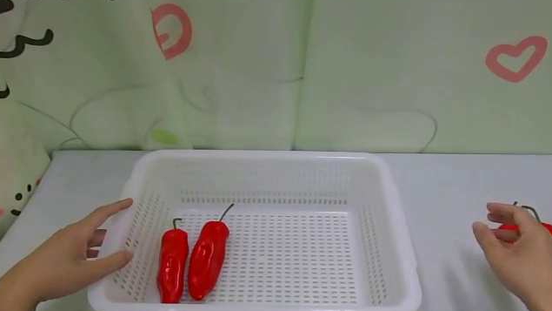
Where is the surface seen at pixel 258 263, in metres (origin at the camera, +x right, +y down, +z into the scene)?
(-0.024, 0.165, 0.574)

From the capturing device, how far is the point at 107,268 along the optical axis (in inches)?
17.37

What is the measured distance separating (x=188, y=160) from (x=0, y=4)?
0.342 meters

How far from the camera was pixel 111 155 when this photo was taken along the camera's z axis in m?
0.766

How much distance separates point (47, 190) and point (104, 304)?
33.6 cm

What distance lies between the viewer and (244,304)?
20.48 inches

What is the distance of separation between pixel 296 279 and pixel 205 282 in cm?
12.0

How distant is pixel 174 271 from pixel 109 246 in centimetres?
8.8

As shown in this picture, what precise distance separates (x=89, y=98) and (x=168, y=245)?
0.323 m

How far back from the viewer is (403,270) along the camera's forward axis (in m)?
0.456

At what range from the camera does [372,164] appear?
58.1 centimetres

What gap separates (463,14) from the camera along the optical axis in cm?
59.1

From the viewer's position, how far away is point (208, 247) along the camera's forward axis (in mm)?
554

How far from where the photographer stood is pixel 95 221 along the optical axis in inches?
18.46

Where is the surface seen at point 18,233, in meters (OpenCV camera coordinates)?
(-0.381, 0.129, 0.629)

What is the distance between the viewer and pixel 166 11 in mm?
616

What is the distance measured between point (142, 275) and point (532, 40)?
2.104 feet

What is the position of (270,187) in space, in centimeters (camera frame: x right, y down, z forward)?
(-0.8, 5.4, 63.9)
